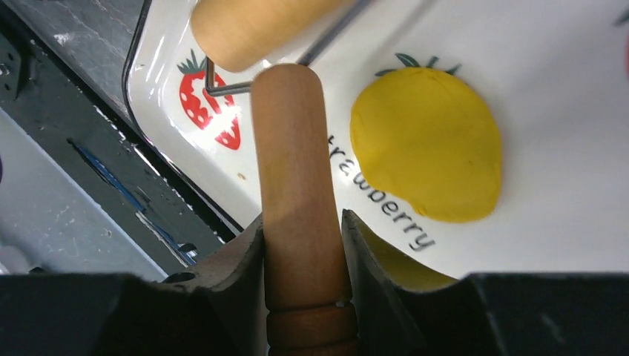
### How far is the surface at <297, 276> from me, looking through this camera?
about 10.5 centimeters

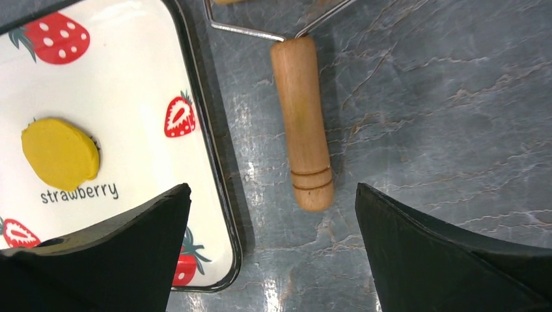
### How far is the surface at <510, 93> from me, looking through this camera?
about 16.9 centimeters

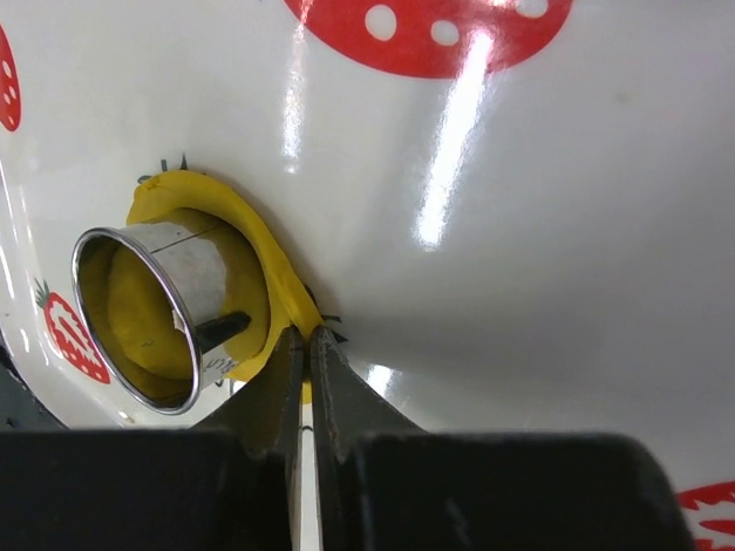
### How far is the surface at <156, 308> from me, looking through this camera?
about 16.6 centimeters

